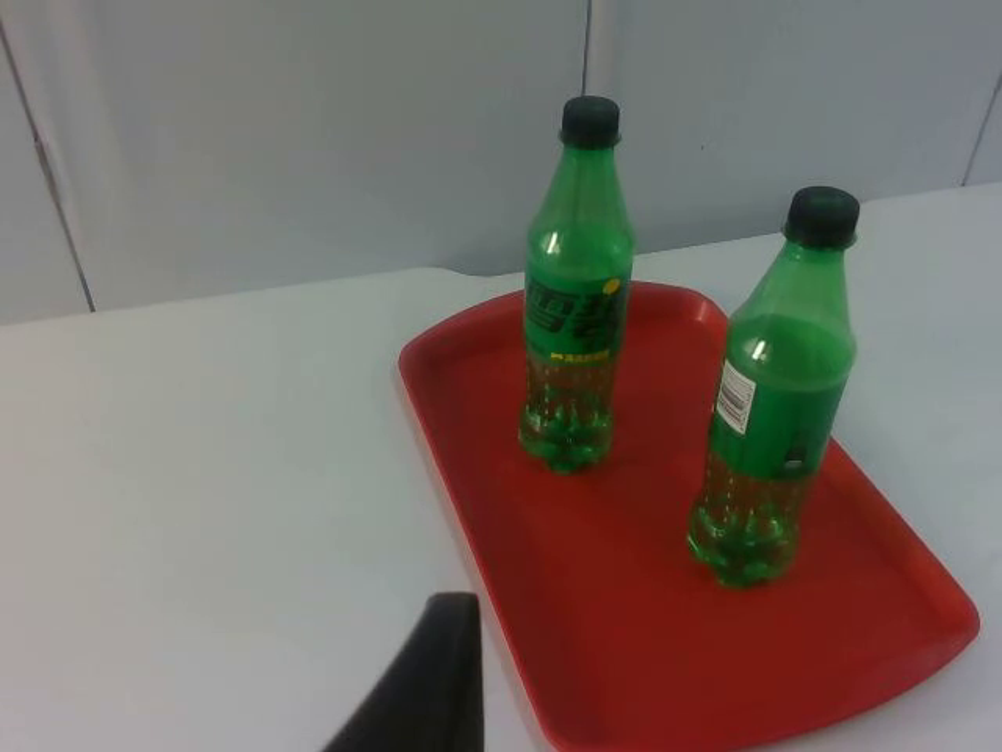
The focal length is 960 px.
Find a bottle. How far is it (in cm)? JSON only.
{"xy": [791, 343], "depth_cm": 44.7}
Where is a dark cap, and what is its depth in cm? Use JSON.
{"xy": [589, 126], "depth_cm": 47.9}
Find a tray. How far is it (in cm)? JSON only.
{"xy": [637, 654], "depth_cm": 52.1}
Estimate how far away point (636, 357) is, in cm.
71.6
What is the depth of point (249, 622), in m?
0.533
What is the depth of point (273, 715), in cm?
49.1
